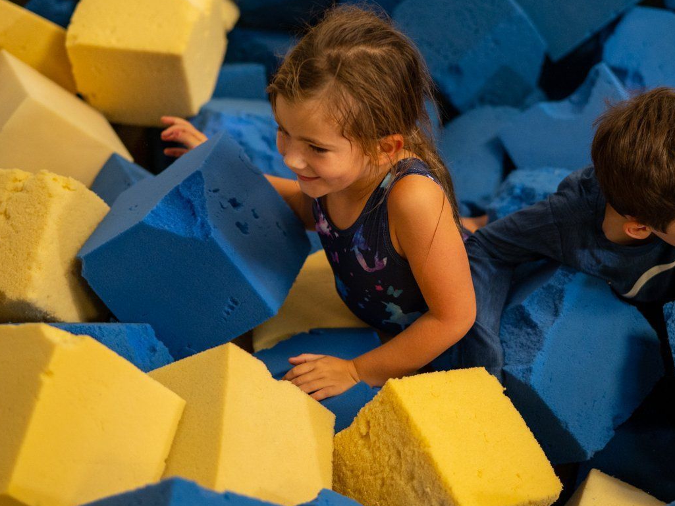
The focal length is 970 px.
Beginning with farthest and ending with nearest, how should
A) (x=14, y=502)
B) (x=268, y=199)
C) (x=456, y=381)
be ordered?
1. (x=268, y=199)
2. (x=456, y=381)
3. (x=14, y=502)

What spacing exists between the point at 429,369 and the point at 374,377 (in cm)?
15

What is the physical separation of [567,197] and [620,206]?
6.9 inches

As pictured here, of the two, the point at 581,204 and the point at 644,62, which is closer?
the point at 581,204

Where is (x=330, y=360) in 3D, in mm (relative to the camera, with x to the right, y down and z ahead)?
(-14, 233, 2132)

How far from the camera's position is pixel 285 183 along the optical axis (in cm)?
238

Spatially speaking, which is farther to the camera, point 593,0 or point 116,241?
point 593,0

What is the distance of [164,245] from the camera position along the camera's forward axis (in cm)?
201

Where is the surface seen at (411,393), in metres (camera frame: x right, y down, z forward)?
(0.13, 0.25, 1.75)

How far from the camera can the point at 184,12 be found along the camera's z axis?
2.62 metres

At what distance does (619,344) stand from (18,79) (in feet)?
5.22

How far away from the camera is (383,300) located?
84.4 inches

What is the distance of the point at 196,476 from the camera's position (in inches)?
64.6

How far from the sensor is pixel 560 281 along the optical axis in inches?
80.0

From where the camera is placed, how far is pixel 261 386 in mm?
1770

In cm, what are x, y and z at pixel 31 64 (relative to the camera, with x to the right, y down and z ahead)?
(-87, -54, 282)

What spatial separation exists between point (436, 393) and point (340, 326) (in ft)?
1.93

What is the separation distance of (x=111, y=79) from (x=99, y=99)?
8 cm

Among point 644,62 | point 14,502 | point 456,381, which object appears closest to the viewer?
point 14,502

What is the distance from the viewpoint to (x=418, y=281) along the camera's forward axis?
200 cm

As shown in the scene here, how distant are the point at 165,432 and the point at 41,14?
1.73m

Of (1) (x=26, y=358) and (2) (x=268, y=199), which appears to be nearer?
(1) (x=26, y=358)

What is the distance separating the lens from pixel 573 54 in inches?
117
